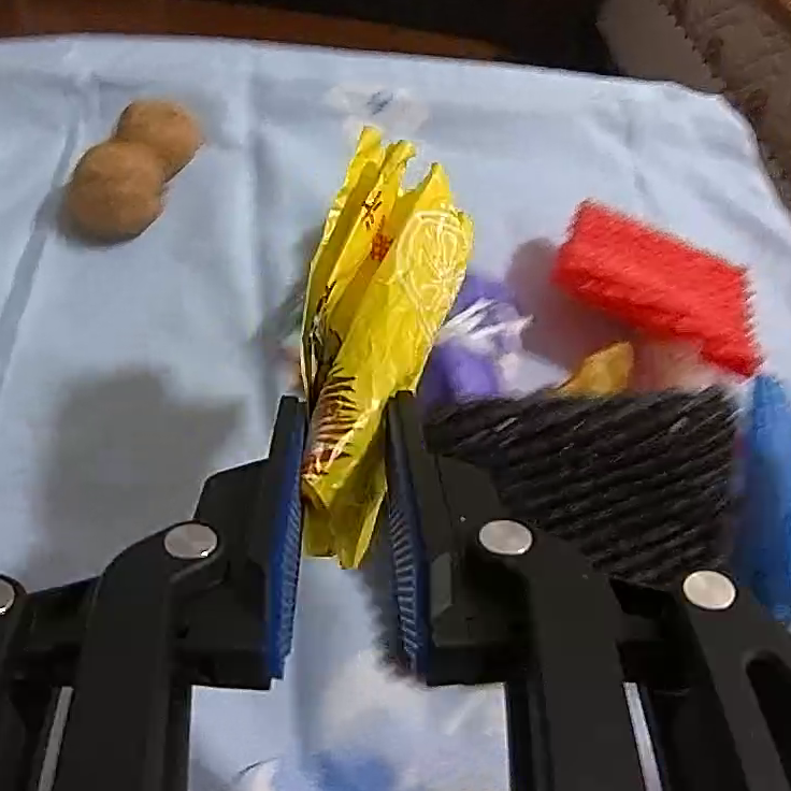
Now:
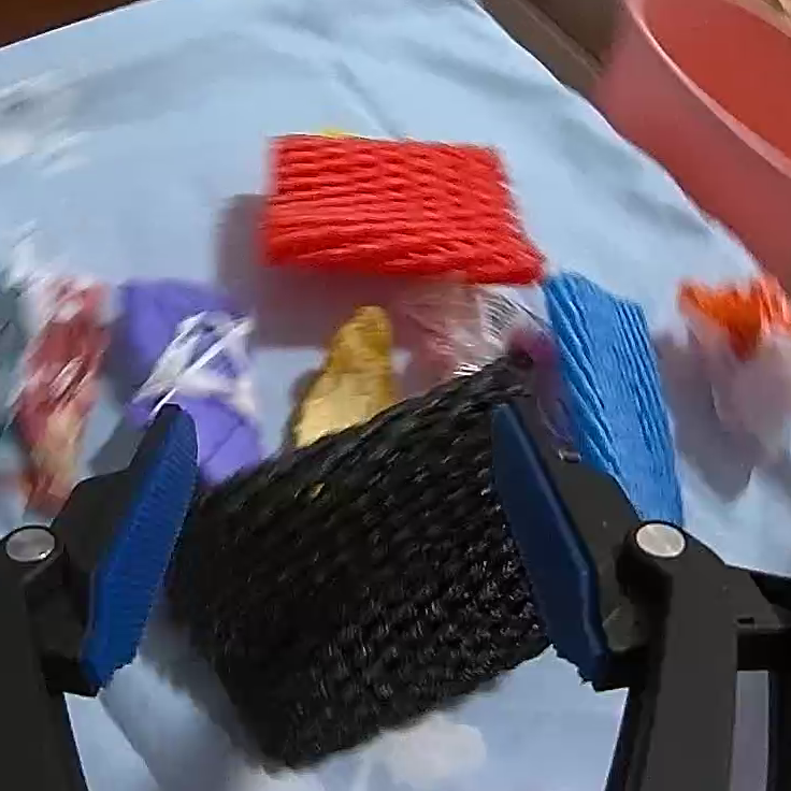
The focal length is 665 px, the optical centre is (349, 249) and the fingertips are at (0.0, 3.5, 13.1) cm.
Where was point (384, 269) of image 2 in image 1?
[641, 319]
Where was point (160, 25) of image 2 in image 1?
[509, 88]
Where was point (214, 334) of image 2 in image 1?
[496, 319]
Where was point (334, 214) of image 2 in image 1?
[614, 264]
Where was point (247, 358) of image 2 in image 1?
[517, 343]
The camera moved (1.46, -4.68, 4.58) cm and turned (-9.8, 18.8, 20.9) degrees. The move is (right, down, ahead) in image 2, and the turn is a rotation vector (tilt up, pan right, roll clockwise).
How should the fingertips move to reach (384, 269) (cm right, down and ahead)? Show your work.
In image 1: (641, 319)
Lens distortion: noticeable, but triangulation still works here
With the camera's turn undone = (641, 319) rotated by (9.8, -18.8, -20.9) degrees = (396, 142)
Shift in y = 142 − 269 = -127 px
Pixels from centre = 142 − 249 = -107 px
Depth = (focal length × move down − pixels from centre × move ahead) / shift = (665 × (-4.68) − (-107) × 4.58) / (-127) = (-3112.2 − (-490.06)) / (-127) = -2622.14 / (-127) = 20.6 cm
Right of the camera = (x − centre x) × depth / focal length = (384 − 349) × 20.6 / 665 = 1.1 cm
Down from the camera = (y − centre y) × depth / focal length = (269 − 249) × 20.6 / 665 = 0.6 cm
Offset = (right, down, depth) − fingertips = (1.1, 0.6, 20.6) − (0.0, 3.5, 13.1) = (1.1, -2.9, 7.5) cm
Would closing now pinch that exact spot? no
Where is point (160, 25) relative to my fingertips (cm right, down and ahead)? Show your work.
In image 1: (509, 88)
Lens distortion: too large to triangulate
Estimated depth ≈ 28.0 cm
Right of the camera ≈ -8.5 cm
Down from the camera ≈ -10.2 cm
Offset = (right, down, depth) − fingertips = (-8.5, -10.2, 28.0) − (0.0, 3.5, 13.1) = (-8.5, -13.7, 14.9) cm
Would closing now pinch that exact spot? no
